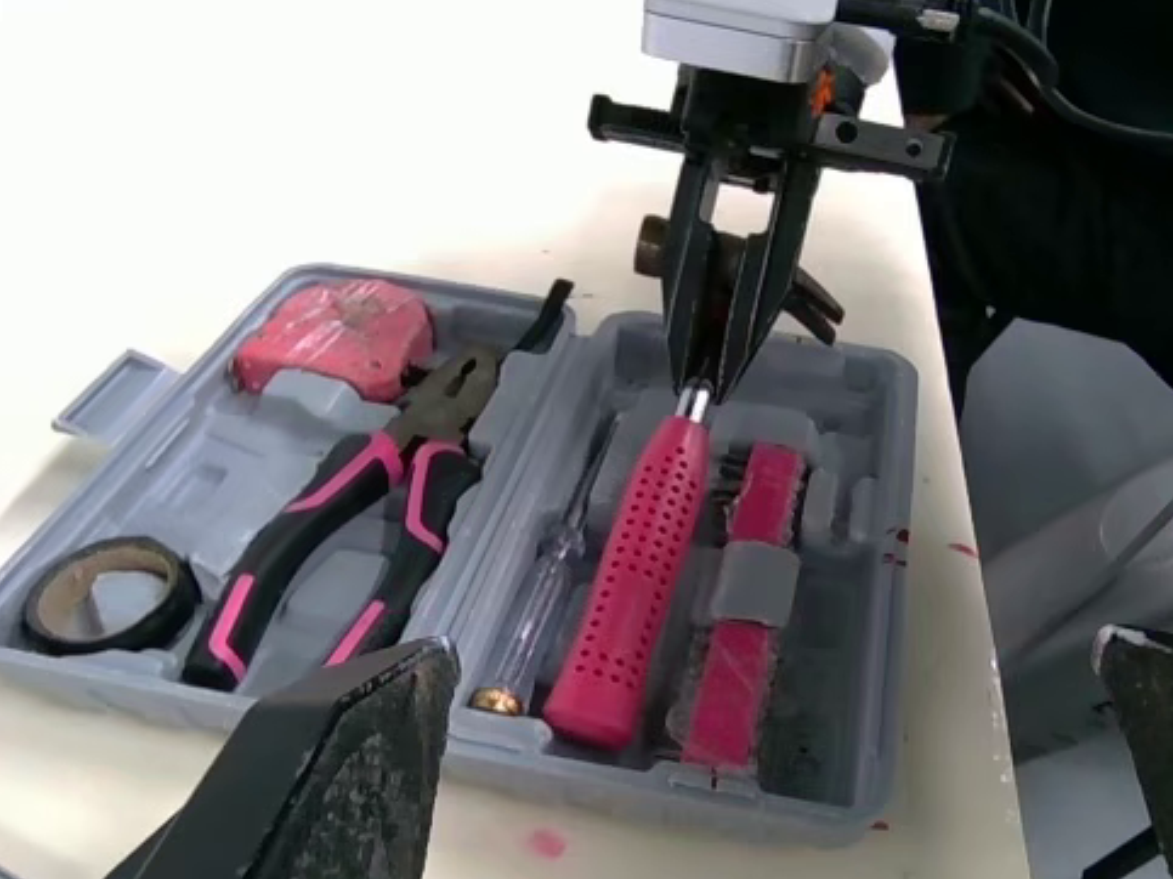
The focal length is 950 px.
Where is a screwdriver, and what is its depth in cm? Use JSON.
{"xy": [601, 690], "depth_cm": 23.1}
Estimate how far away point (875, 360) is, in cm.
33.4
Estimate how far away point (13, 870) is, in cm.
20.9
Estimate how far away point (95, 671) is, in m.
0.234
